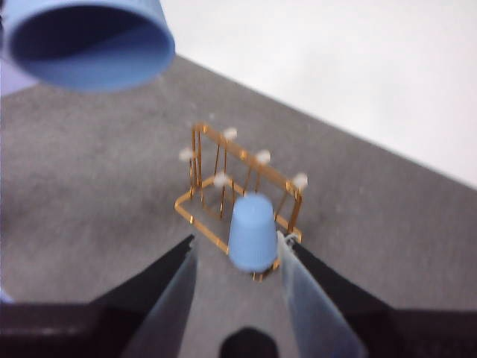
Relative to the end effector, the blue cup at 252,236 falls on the right.
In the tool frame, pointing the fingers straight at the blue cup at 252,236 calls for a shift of 12mm right and 170mm down.
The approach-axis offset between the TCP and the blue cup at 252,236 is 286mm.
